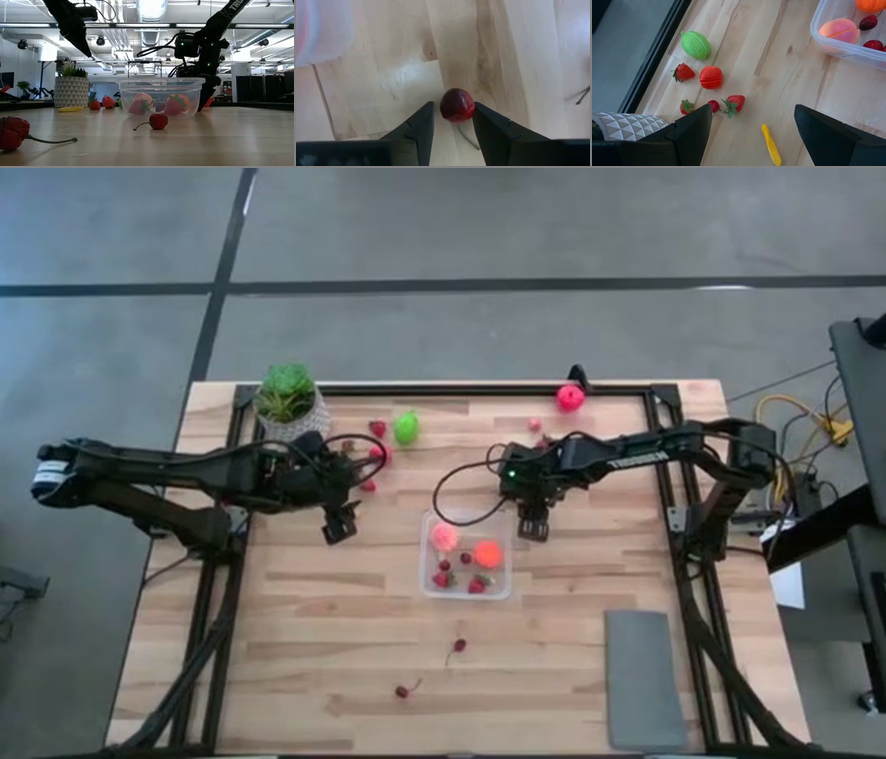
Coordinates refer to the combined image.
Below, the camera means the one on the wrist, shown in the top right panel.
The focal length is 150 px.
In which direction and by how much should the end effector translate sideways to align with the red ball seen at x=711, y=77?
6.3 centimetres to the left
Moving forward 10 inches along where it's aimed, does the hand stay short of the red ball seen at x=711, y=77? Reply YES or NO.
NO
